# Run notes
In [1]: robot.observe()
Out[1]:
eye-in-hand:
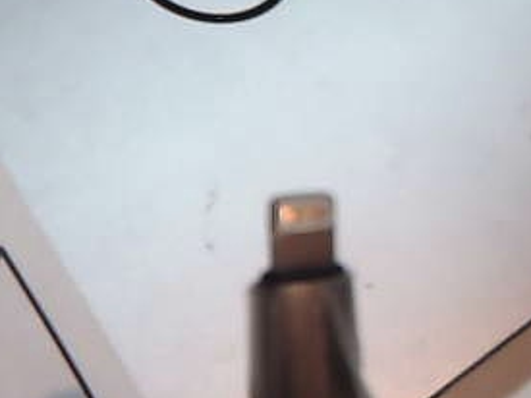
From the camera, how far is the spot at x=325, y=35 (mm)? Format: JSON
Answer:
{"estimate_mm": 207}
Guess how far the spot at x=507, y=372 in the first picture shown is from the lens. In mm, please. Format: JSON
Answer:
{"estimate_mm": 198}
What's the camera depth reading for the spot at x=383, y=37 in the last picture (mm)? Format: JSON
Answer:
{"estimate_mm": 209}
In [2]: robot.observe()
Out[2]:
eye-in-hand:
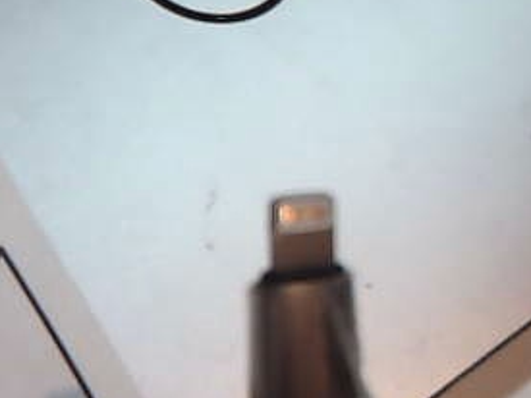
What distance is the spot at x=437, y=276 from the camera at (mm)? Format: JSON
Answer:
{"estimate_mm": 185}
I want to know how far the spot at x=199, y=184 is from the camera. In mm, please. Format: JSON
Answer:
{"estimate_mm": 187}
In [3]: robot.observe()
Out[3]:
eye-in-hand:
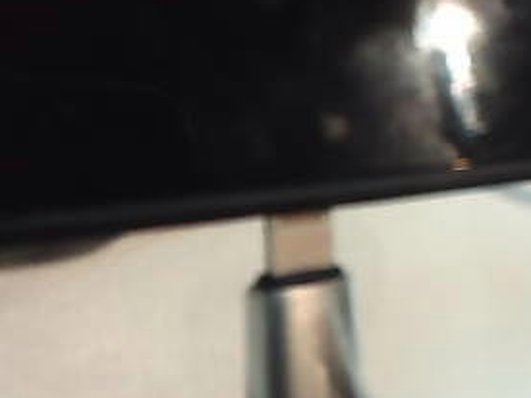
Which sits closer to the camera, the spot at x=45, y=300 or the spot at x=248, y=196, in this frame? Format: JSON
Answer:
{"estimate": "spot at x=248, y=196"}
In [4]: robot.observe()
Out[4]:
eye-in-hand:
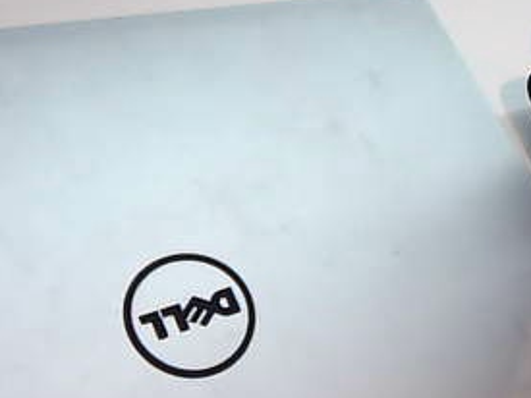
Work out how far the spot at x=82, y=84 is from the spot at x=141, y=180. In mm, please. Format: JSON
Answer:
{"estimate_mm": 41}
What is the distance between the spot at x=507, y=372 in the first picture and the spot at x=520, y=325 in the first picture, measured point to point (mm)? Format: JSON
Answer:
{"estimate_mm": 20}
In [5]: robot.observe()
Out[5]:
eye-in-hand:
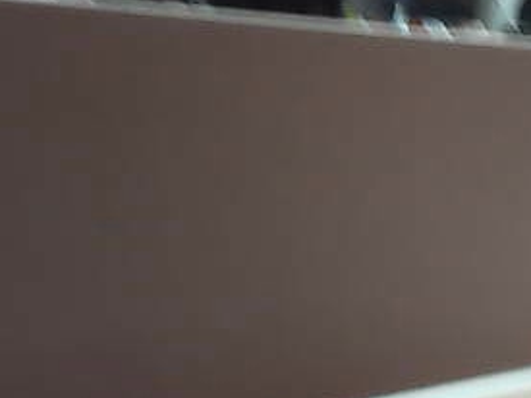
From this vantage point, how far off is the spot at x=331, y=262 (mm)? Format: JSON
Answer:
{"estimate_mm": 713}
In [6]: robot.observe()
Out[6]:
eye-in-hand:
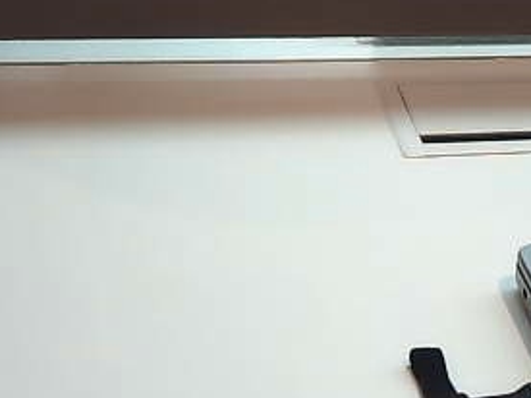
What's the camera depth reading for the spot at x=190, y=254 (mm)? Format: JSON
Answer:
{"estimate_mm": 434}
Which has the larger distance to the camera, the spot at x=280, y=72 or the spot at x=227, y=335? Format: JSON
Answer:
{"estimate": "spot at x=280, y=72"}
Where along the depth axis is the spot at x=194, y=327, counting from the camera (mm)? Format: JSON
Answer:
{"estimate_mm": 386}
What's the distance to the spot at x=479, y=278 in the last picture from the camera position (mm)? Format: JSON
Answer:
{"estimate_mm": 405}
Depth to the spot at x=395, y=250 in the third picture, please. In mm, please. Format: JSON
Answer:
{"estimate_mm": 194}
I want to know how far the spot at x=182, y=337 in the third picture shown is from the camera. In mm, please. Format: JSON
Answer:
{"estimate_mm": 170}
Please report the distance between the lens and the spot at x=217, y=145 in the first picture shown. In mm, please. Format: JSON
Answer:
{"estimate_mm": 191}
